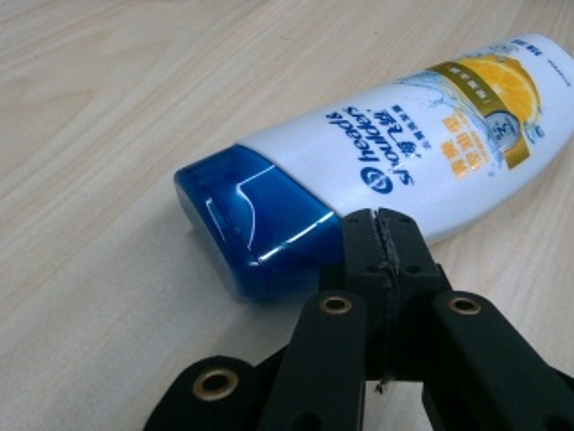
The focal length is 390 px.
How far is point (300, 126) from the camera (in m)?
0.127
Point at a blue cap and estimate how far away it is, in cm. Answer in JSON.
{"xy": [269, 228], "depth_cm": 10.9}
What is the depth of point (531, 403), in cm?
4.9
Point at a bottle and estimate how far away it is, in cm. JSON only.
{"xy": [424, 148], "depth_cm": 12.9}
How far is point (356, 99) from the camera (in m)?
0.137
